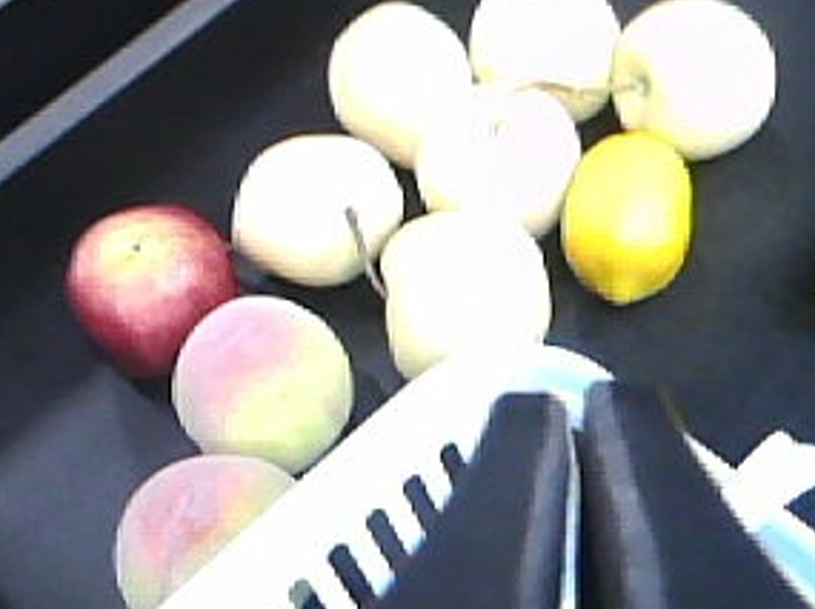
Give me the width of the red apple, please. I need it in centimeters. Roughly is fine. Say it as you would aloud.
Seven centimetres

